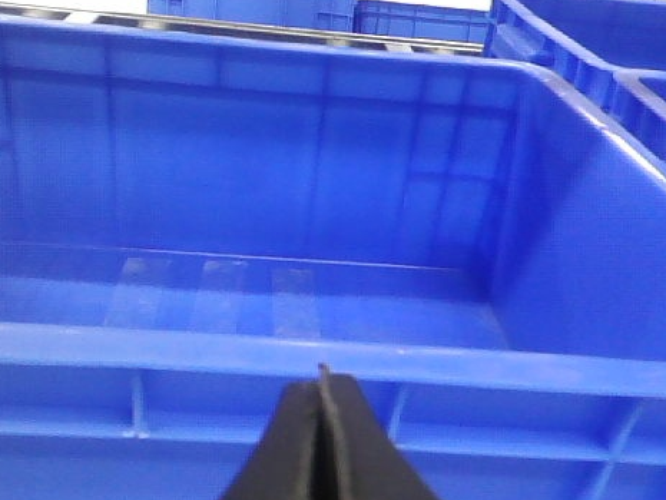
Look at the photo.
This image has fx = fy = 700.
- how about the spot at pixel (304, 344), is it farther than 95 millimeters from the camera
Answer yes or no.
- Yes
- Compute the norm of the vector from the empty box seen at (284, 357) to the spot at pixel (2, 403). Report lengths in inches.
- About 2.9 inches
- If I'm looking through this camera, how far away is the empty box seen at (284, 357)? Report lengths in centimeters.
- About 18.0 centimeters
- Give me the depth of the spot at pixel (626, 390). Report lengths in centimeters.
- About 18.6 centimeters
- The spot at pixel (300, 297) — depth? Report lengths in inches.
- About 19.2 inches
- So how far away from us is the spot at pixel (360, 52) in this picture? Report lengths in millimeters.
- About 457 millimeters
